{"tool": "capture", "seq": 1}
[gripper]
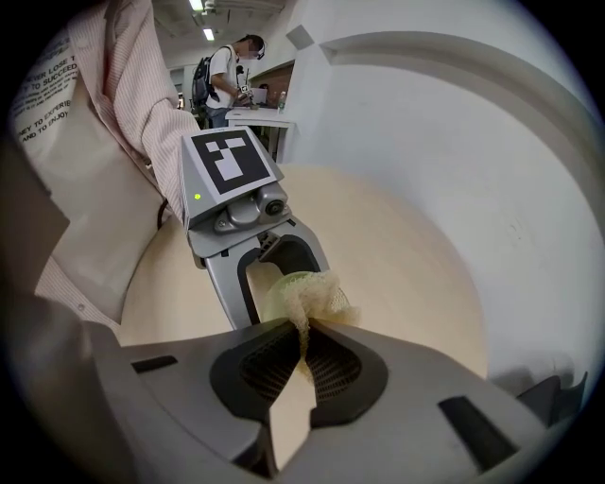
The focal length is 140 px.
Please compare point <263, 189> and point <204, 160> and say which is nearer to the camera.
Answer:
Point <204, 160>
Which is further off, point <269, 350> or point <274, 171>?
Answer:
Point <274, 171>
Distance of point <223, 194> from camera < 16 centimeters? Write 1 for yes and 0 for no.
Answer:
1
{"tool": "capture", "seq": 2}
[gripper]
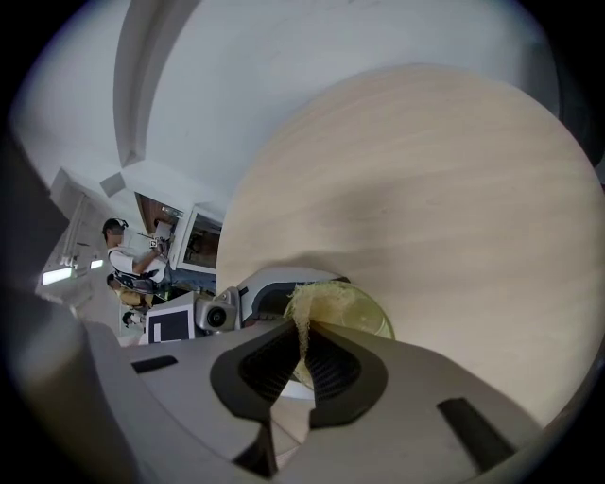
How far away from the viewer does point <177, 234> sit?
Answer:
112.6 centimeters
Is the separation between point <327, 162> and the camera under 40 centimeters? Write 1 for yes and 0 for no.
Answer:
1
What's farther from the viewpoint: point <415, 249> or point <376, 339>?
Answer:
Point <415, 249>
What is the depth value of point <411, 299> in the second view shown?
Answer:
13.2 centimeters
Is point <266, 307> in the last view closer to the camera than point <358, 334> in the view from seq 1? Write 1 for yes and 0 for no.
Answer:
0
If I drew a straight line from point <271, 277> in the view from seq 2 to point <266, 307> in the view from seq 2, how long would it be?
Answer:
3.0 centimeters
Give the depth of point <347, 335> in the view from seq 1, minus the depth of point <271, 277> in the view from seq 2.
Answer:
-5.9 centimeters
